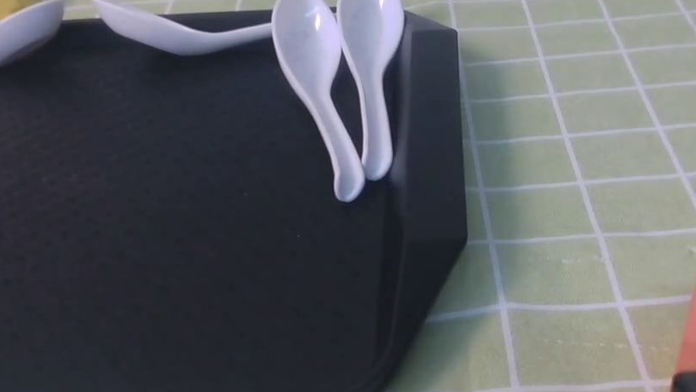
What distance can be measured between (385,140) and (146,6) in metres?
0.248

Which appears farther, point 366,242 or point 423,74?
point 423,74

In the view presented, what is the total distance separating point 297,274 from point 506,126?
0.462 ft

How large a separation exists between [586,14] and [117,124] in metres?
0.284

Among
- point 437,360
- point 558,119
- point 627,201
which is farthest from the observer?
point 558,119

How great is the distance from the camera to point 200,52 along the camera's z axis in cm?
48.2

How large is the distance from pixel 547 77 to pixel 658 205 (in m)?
0.119

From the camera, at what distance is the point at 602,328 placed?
0.948 ft

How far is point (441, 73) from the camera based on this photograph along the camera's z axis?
0.406 m

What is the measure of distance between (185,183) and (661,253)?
0.750ft

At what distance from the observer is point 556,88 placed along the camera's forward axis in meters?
0.419

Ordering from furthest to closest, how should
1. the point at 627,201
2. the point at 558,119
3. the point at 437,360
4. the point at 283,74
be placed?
the point at 283,74
the point at 558,119
the point at 627,201
the point at 437,360

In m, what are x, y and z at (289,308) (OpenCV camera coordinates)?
(-0.024, 0.047, 0.320)

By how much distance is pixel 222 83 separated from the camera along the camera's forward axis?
462mm

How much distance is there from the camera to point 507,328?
0.972 feet

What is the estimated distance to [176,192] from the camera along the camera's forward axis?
390mm

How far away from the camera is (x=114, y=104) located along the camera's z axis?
0.460 metres

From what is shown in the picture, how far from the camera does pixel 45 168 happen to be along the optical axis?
41.9 cm

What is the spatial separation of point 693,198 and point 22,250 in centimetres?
30.7

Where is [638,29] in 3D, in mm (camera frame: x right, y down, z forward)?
(174, -100, 456)

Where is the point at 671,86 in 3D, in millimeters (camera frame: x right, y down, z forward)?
(174, -59, 406)

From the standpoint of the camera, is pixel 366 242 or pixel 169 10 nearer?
pixel 366 242
